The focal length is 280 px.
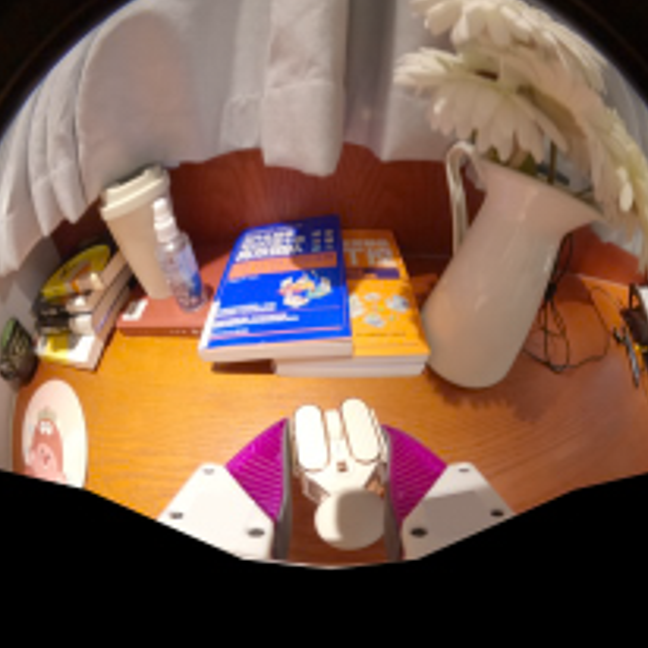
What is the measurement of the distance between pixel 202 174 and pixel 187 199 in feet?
0.15

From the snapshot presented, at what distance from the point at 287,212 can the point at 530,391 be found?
0.39 m

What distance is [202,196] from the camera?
326 millimetres

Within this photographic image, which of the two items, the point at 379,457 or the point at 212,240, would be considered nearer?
the point at 379,457

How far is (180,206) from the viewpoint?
33.0cm

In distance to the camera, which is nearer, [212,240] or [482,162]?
[482,162]

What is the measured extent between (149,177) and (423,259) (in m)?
0.39

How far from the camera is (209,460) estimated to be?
0.21 meters

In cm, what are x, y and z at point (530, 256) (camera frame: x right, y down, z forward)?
(15.3, -5.0, 15.7)

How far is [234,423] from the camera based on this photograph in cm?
24.1

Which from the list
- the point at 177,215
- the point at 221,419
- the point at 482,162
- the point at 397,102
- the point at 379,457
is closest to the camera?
the point at 379,457

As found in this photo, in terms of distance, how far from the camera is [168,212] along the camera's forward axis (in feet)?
0.71

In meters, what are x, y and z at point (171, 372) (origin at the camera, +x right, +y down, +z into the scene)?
(-0.173, 0.055, 0.274)

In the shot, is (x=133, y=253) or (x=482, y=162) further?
(x=133, y=253)

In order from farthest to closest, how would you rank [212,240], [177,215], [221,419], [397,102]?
[212,240], [177,215], [221,419], [397,102]

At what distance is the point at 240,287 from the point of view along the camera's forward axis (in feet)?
0.94

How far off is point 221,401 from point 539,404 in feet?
1.17

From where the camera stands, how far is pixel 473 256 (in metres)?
0.20

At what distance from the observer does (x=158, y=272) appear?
28.5 centimetres

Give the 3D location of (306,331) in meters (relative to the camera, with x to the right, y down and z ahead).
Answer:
(-0.015, 0.007, 0.237)

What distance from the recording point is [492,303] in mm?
196

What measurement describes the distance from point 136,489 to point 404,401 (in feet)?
0.95

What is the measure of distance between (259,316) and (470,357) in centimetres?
20.3
